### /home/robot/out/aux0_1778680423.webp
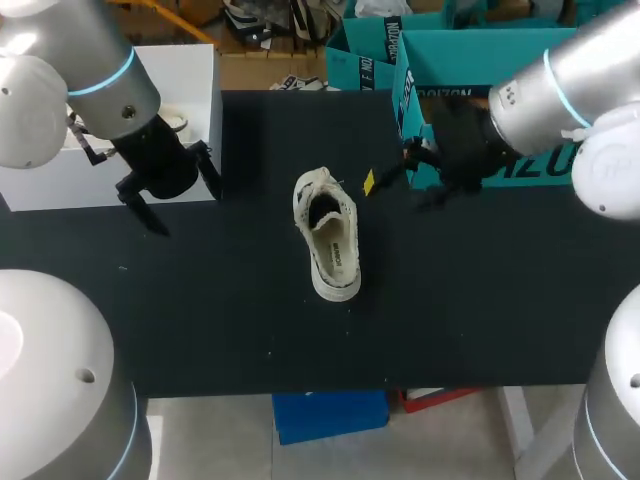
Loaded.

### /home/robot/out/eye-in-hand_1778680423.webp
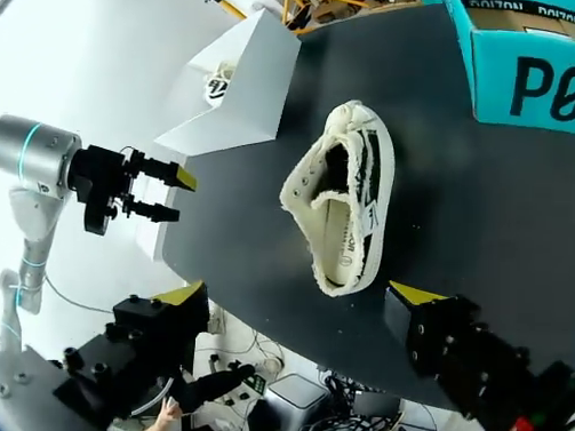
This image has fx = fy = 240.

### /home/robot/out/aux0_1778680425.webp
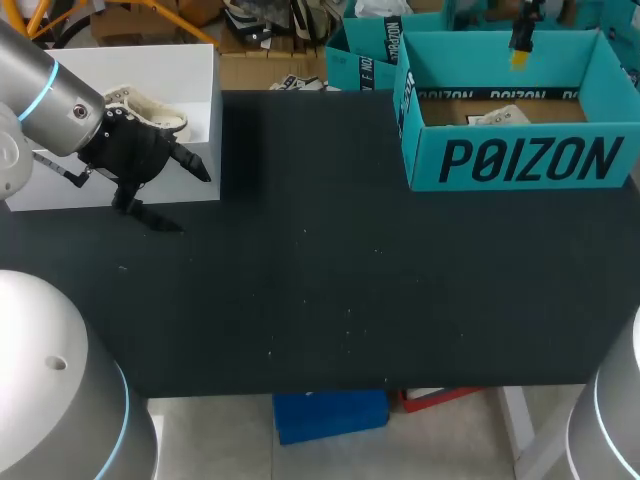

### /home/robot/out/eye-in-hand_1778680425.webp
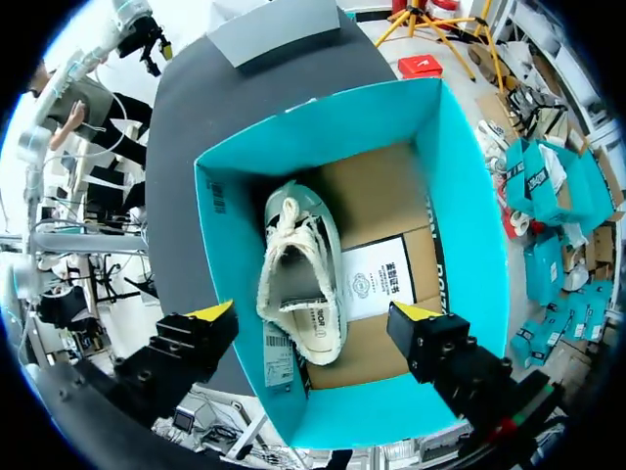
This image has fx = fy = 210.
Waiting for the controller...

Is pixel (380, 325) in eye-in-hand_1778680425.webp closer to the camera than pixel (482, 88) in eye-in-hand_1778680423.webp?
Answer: Nope.
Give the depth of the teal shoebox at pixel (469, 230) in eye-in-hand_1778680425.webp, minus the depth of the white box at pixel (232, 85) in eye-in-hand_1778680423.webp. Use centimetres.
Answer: -18.2 cm.
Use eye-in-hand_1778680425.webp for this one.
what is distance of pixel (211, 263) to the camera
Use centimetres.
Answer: Around 19.0 cm.
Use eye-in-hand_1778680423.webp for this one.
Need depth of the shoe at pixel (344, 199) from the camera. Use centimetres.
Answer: Around 24.6 cm.
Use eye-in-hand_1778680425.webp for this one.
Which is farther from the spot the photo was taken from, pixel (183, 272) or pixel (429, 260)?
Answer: Pixel (183, 272).
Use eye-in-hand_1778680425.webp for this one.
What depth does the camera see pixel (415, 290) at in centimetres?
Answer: Around 28.5 cm.
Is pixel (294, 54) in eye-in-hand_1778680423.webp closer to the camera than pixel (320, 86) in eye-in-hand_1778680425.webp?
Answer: Nope.
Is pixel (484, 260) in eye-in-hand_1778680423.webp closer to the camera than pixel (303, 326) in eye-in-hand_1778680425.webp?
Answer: Yep.
